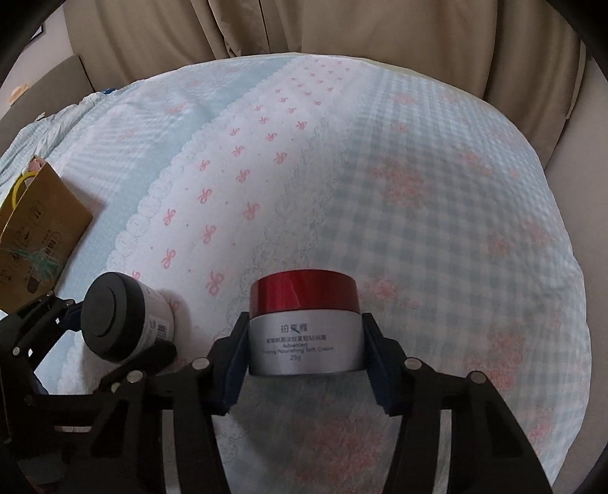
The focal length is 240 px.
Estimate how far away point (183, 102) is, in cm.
29.1
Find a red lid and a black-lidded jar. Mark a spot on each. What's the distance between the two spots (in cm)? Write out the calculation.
Red lid: at (300, 288), depth ≈ 8.8 cm
Black-lidded jar: at (125, 316), depth ≈ 8.7 cm
Offset across the image ≈ 8.7 cm
Depth offset = 8.8 − 8.7 = 0.1 cm
Total distance = √(offset across the image² + depth offset²) = √(8.7² + 0.1²) = 8.7 cm
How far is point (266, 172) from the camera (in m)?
0.181
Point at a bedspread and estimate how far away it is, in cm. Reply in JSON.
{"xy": [216, 177], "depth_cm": 18.4}
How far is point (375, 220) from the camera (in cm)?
15.2
